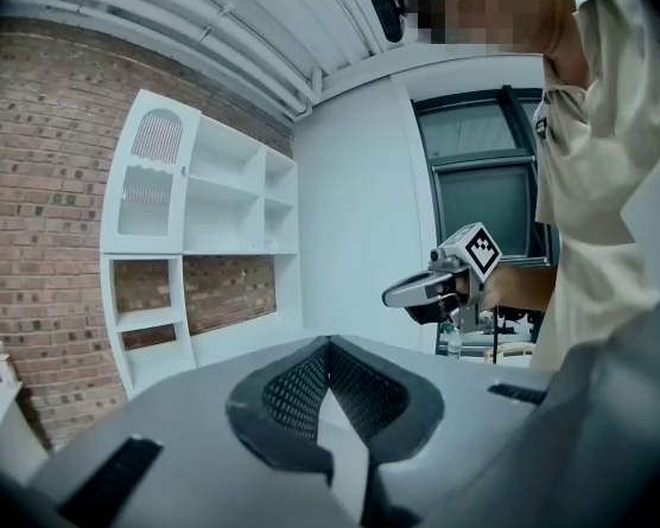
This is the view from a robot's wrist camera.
Query: camera to the spot at <247, 324> distance pls
Report lengths in centimeters.
Result: 108.9 centimetres
Query: Which one is closer up, the spot at <195, 199> or the spot at <419, 328>?
Result: the spot at <195, 199>
Query: What is the distance between the camera and the spot at <239, 285> (centimeters)?
Result: 113.6 centimetres
Query: Ranking the spot at <224, 148> and the spot at <367, 210> by distance from the camera, which comes out farther?
Result: the spot at <367, 210>
Query: How long would a straight line from the spot at <195, 199> to the spot at <367, 210> be (centimeters)?
Result: 109.2 centimetres
Query: At what distance from the camera does the spot at <448, 134> appear (centimeters)?
Result: 117.9 centimetres
Query: Work out how far the spot at <448, 134> is from the spot at <419, 328>. Report lengths in centimeters.
Result: 159.9 centimetres
